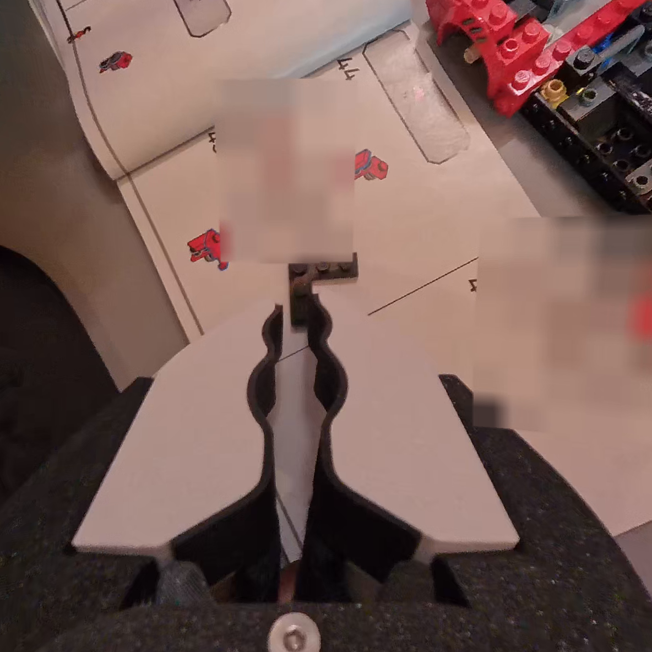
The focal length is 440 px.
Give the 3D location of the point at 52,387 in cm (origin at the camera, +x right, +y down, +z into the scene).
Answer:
(-9.2, 2.1, 14.2)

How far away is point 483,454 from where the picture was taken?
78 mm

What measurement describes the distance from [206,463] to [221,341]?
0.037 meters

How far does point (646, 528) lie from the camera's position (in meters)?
0.138

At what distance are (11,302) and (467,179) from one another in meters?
0.165

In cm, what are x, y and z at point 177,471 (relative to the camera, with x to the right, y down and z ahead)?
(-2.5, 2.5, 7.2)

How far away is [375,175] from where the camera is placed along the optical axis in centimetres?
16.2

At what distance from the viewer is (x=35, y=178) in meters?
0.176

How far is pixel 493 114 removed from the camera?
16.3 centimetres

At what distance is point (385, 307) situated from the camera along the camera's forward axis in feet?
0.505

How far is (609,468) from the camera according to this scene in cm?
14.0

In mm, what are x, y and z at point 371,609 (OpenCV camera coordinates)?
(5, 34, 52)

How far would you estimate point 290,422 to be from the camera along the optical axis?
0.492 ft

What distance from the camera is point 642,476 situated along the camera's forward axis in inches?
5.46
